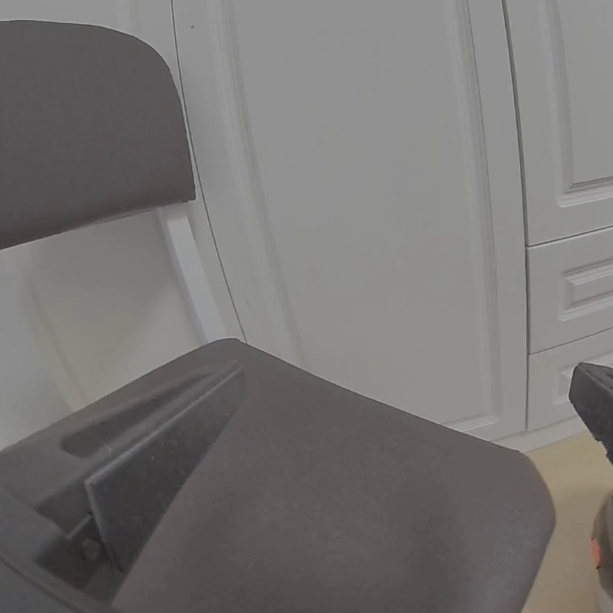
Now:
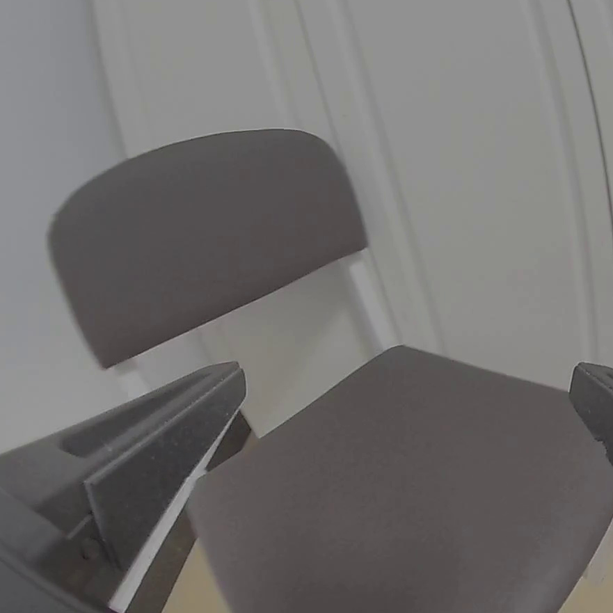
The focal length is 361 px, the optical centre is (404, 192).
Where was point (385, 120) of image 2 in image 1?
[241, 37]
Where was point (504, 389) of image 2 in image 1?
[345, 412]
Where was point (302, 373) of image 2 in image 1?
[129, 364]
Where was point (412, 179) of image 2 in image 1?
[266, 116]
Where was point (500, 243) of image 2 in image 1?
[376, 212]
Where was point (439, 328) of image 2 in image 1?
[294, 321]
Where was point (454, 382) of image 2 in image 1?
[279, 393]
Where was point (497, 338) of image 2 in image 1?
[370, 340]
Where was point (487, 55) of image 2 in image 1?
out of view
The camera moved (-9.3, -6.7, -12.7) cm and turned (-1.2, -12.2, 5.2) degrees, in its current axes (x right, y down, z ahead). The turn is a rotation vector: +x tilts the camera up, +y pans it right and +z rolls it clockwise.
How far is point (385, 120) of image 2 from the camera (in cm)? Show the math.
Same point in image 1: (241, 37)
Lens distortion: too large to triangulate
Depth ≈ 53.2 cm
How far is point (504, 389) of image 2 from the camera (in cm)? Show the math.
Same point in image 1: (345, 412)
Lens distortion: too large to triangulate
Depth ≈ 37.9 cm
